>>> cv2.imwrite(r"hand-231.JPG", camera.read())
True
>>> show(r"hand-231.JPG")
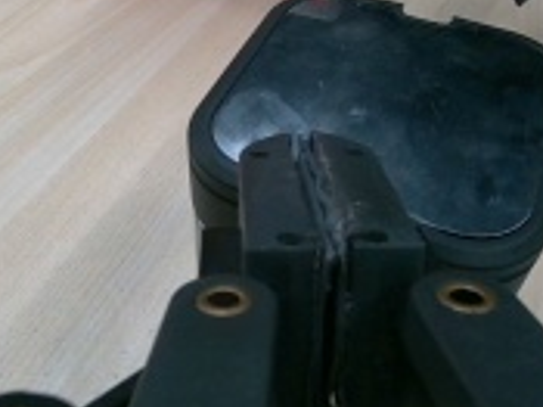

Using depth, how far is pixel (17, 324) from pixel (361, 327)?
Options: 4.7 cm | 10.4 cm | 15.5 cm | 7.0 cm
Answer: 15.5 cm
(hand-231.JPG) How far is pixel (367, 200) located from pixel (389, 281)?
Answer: 1.3 cm.
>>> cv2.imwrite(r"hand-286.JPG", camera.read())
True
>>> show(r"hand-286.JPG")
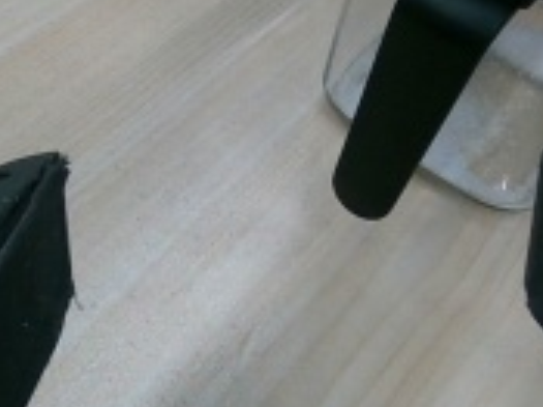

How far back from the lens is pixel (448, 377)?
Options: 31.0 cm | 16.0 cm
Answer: 16.0 cm
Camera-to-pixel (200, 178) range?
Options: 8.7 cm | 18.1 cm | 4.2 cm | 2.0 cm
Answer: 18.1 cm
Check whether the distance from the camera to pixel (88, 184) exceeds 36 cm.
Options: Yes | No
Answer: No
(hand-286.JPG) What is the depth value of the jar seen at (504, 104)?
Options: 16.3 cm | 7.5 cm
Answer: 16.3 cm
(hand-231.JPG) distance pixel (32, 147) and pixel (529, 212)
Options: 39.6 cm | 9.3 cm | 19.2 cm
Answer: 19.2 cm
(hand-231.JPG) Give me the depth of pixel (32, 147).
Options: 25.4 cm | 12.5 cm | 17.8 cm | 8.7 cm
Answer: 25.4 cm
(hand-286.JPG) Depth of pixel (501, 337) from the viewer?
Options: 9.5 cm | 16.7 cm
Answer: 16.7 cm
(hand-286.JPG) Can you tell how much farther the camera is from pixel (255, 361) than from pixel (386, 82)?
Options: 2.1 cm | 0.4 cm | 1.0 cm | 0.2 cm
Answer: 2.1 cm
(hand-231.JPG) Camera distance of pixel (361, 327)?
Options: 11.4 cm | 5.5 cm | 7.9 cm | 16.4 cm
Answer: 7.9 cm
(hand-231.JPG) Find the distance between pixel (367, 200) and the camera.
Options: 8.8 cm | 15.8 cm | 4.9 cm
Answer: 8.8 cm
